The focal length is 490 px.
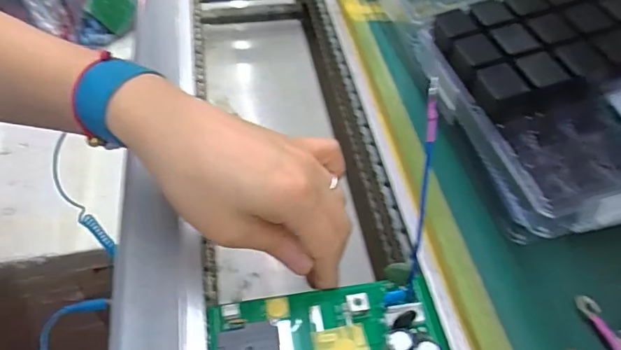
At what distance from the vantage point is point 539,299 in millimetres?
277

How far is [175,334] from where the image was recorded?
254mm

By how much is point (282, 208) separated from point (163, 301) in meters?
0.09

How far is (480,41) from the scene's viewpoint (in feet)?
1.02

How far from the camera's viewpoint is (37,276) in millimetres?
571

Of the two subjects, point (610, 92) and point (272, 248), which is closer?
point (272, 248)

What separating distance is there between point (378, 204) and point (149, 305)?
0.17 m

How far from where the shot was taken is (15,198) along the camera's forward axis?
0.60 m

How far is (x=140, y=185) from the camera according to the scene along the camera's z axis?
298 millimetres

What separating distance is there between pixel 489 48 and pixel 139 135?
0.22m

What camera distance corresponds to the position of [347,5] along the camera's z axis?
1.446 ft

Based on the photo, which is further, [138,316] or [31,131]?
[31,131]

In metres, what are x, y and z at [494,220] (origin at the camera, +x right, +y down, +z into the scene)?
(0.115, 0.029, 0.308)

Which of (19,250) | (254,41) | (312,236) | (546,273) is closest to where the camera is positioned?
(312,236)

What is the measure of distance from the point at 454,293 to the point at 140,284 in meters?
0.17

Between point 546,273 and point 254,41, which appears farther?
point 254,41

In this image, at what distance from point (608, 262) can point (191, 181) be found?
23.9 centimetres

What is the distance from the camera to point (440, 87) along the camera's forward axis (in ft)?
1.08

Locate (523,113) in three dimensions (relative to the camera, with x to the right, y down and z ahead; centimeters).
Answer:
(12.6, -3.7, 29.0)

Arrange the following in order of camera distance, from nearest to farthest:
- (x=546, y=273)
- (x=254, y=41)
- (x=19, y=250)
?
(x=546, y=273), (x=19, y=250), (x=254, y=41)

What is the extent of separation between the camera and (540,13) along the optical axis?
32.2 cm

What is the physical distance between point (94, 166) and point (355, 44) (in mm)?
374

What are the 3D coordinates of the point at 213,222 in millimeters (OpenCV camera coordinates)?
(-47, 23, 238)
